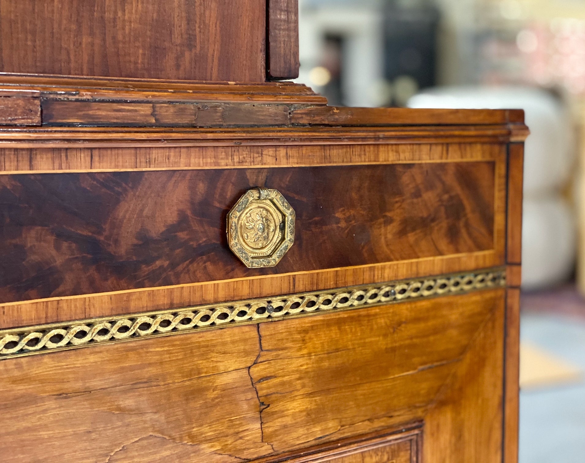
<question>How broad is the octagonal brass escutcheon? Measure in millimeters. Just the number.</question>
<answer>63</answer>
